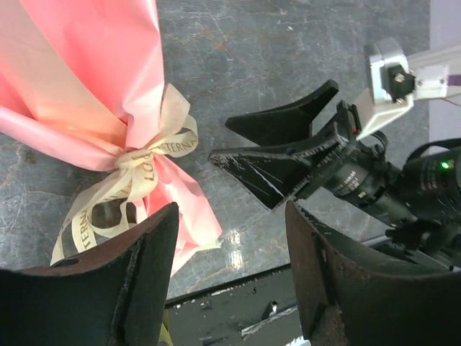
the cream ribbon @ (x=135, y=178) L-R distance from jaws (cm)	7.6 to the left
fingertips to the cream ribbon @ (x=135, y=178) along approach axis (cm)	5.8
